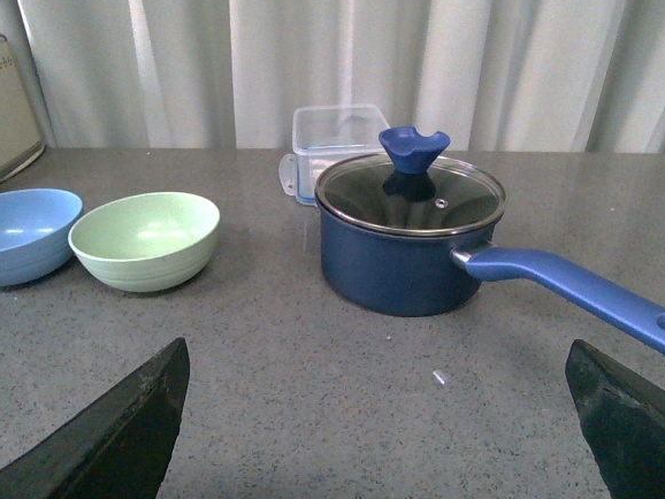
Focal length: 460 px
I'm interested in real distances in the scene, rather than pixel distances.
Input: How far is it from the spot at (351, 102) over to the spot at (201, 83)? No need to be exact. Spell it out.
Output: Twenty-four centimetres
Input: How far is the spot at (65, 1) from the spot at (423, 276)? No need to be exact. Spell it out.
Output: Sixty-seven centimetres
Input: Please identify which of the spot at (209, 246) and the spot at (351, 102) is nearest the camera.
Output: The spot at (209, 246)
